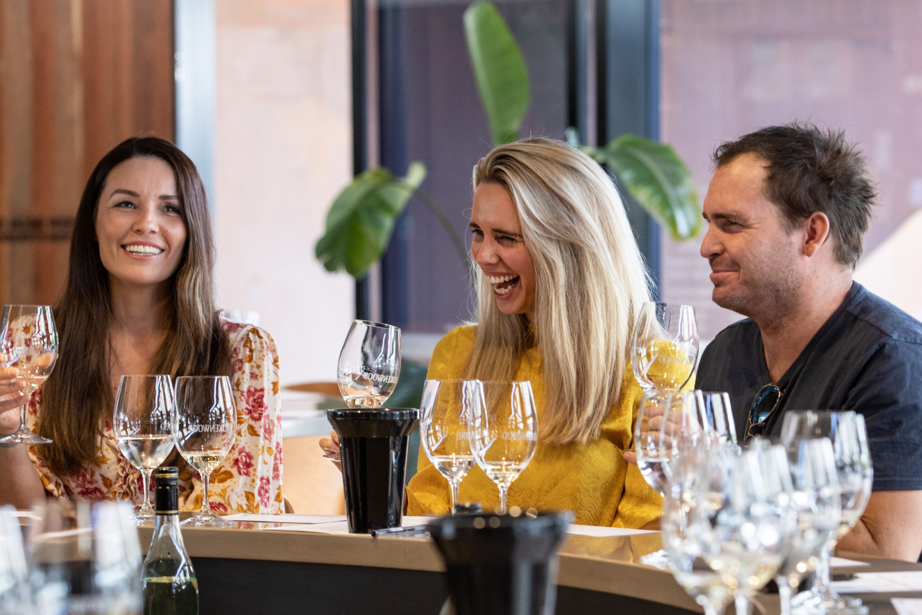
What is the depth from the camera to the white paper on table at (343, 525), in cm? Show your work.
Opposite edges: (271, 529), (426, 524)
Real span across the view ≈ 21.4 cm
Span in pixels = √((426 − 271)² + (529 − 524)²) = 155 px
Focal length ≈ 2330 px
Distance from the camera = focal length × real span / span in pixels = 2330 × 21.4 / 155 = 321.7 cm
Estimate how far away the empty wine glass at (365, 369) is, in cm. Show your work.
Opposite edges: (367, 320), (367, 407)
Real span across the view ≈ 12.8 cm
Span in pixels = 407 − 320 = 87 px
Distance from the camera = focal length × real span / span in pixels = 2330 × 12.8 / 87 = 342.8 cm
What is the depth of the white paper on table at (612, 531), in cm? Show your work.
Opposite edges: (569, 525), (658, 532)
Real span across the view ≈ 12.3 cm
Span in pixels = √((658 − 569)² + (532 − 525)²) = 89 px
Distance from the camera = focal length × real span / span in pixels = 2330 × 12.3 / 89 = 322.0 cm
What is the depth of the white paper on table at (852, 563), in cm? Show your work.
Opposite edges: (829, 562), (870, 565)
Real span across the view ≈ 5.2 cm
Span in pixels = √((870 − 829)² + (565 − 562)²) = 41 px
Distance from the camera = focal length × real span / span in pixels = 2330 × 5.2 / 41 = 295.5 cm
